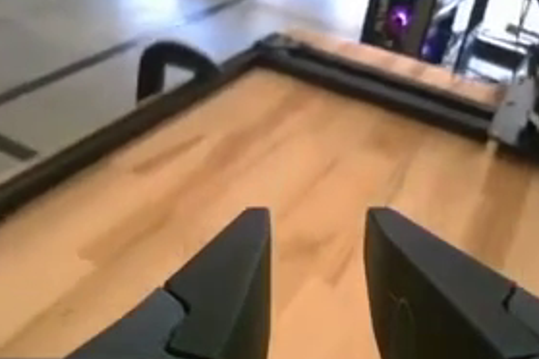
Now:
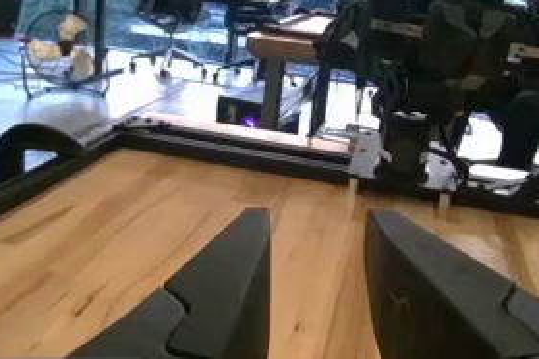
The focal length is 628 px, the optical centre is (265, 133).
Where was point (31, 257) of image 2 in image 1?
[157, 192]
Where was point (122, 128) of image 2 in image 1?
[262, 46]
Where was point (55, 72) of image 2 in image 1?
out of view
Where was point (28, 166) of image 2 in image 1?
[166, 82]
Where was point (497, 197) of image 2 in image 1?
out of view
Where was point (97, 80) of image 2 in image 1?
out of view
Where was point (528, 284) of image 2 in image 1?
out of view
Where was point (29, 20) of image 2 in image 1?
out of view
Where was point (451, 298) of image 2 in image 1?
on the gripper
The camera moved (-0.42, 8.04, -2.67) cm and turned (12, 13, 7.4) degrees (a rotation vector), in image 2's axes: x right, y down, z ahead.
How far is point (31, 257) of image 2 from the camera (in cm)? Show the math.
Match in image 1: (157, 192)
Lens distortion: small
Corrected for the turn = (157, 192) rotated by (-12, -13, -7.4) degrees = (11, 364)
Parallax in y = 364 − 257 = 107 px
Pixels from centre = 364 − 133 = 231 px
Depth = (focal length × move down − pixels from centre × move ahead) / parallax = (628 × 8.04 − 231 × (-2.67)) / 107 = (5049.12 − (-616.77)) / 107 = 5665.89 / 107 = 53.0 cm
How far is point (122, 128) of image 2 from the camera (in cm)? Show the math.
Match in image 1: (262, 46)
Lens distortion: small
Corrected for the turn = (262, 46) rotated by (-12, -13, -7.4) degrees = (114, 188)
Parallax in y = 188 − 128 = 60 px
Pixels from centre = 188 − 133 = 55 px
Depth = (focal length × move down − pixels from centre × move ahead) / parallax = (628 × 8.04 − 55 × (-2.67)) / 60 = (5049.12 − (-146.85)) / 60 = 5195.97 / 60 = 86.6 cm
